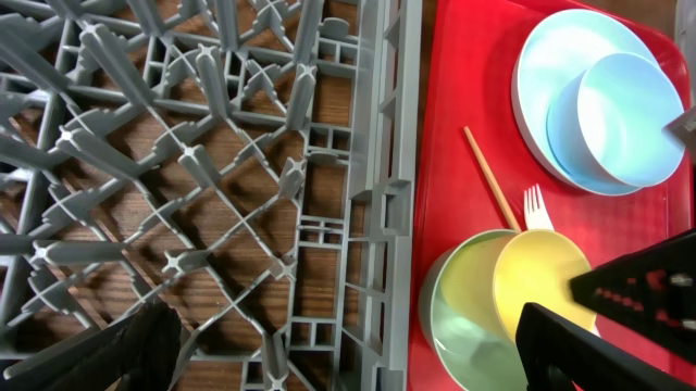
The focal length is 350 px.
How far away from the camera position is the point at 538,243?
0.23 m

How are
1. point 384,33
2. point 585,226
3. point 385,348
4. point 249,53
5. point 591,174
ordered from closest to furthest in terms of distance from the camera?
point 385,348 < point 384,33 < point 249,53 < point 591,174 < point 585,226

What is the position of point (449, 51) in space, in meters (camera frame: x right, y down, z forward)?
(0.093, -0.135, 0.325)

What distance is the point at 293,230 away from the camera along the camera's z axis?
0.877 ft

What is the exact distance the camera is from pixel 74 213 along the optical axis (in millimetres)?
208

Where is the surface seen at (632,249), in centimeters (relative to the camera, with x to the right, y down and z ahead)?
(28.0, 5.2, 34.5)

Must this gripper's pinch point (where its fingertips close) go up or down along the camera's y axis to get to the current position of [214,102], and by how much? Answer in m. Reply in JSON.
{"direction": "up", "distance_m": 0.094}

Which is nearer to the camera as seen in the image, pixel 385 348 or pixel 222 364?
pixel 385 348

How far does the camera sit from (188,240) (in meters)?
0.23

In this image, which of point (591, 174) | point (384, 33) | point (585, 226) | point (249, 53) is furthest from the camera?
point (585, 226)

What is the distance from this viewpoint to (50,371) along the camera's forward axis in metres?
0.06

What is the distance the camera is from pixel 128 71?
199mm

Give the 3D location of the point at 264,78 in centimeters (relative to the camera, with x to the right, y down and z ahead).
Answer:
(-5.9, -8.3, 24.8)

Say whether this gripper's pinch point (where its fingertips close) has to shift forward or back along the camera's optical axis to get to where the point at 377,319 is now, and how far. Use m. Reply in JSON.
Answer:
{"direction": "forward", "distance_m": 0.111}

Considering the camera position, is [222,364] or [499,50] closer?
[222,364]

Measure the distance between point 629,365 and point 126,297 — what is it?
268 mm

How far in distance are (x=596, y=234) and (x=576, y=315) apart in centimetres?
14.9

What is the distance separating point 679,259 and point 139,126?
1.090 feet

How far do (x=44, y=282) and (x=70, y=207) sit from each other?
0.04m

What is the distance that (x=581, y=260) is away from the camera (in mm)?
231

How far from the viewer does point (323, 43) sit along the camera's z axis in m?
0.28

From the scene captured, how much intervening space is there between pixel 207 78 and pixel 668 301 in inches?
10.68

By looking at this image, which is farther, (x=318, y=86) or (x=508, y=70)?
(x=508, y=70)

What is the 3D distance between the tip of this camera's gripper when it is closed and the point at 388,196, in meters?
0.12

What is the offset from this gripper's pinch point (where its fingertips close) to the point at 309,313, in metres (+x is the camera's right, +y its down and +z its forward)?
(-0.029, 0.053, 0.168)

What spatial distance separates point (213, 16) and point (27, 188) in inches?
6.76

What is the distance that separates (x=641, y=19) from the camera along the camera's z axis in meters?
0.40
